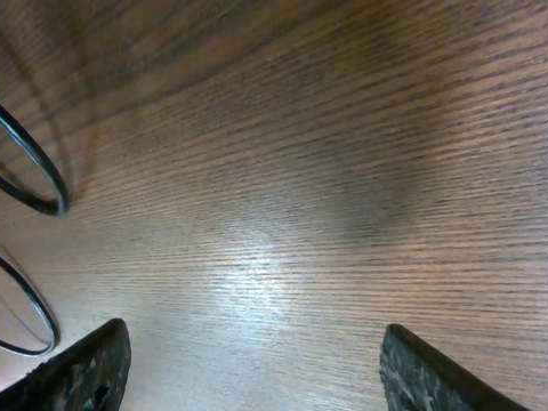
What's farther from the viewpoint: the spot at (327, 381) or the spot at (33, 292)?
Answer: The spot at (33, 292).
What's farther from the viewpoint: the spot at (143, 19) or the spot at (62, 252)?
Answer: The spot at (62, 252).
What's farther from the viewpoint: the spot at (442, 277) or the spot at (29, 243)?
Answer: The spot at (29, 243).
what is distance of the spot at (375, 31) to the camera
Answer: Approximately 8.8 centimeters.
What's the spatial distance between the spot at (33, 292) and the spot at (62, 252)?
Answer: Approximately 9.2 centimeters.
